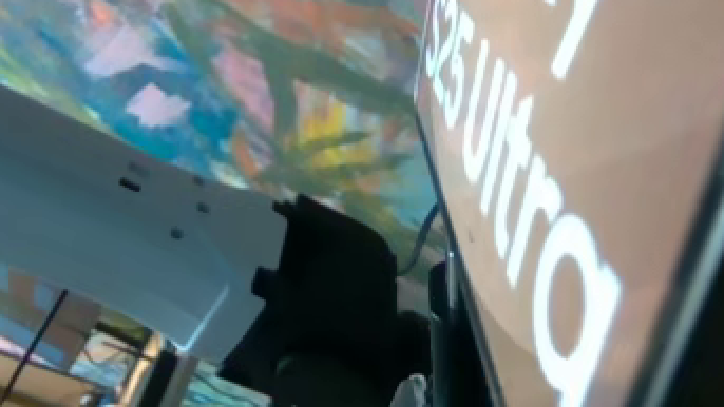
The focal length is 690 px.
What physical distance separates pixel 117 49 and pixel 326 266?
39.45 inches

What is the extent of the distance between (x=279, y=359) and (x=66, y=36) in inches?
42.01

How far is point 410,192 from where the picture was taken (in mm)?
1299

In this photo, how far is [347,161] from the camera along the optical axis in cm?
127.2

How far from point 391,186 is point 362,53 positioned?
0.345 metres

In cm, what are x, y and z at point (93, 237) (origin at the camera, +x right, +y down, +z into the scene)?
(-10.1, 1.3, 27.4)

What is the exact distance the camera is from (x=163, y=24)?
1.099 metres

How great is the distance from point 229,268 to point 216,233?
0.016 m

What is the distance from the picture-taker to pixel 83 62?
4.096 feet

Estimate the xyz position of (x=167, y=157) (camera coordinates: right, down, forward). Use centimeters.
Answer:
(-38.8, -9.6, 144.4)

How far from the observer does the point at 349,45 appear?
1010 mm

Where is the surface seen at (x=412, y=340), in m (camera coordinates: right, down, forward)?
(0.025, 0.065, 0.329)

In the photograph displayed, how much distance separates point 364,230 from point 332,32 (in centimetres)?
71.7

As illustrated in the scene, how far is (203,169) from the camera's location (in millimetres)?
1448

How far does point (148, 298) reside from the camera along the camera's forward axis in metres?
0.287

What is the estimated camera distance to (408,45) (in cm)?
97.1

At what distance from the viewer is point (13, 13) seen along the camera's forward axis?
1.191 m
